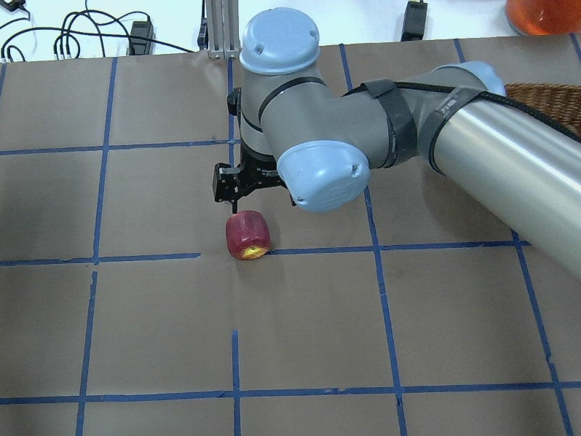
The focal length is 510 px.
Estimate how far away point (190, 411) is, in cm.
77.6
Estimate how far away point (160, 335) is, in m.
0.831
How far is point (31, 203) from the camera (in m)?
0.949
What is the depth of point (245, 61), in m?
0.511
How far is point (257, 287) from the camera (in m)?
0.858
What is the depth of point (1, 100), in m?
1.055
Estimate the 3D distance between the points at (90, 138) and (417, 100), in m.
0.696
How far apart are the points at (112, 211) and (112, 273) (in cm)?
12.4
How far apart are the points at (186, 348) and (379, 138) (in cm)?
48.1
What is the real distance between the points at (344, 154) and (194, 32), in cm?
89.2
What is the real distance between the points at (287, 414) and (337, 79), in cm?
66.8
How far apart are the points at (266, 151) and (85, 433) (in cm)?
49.8
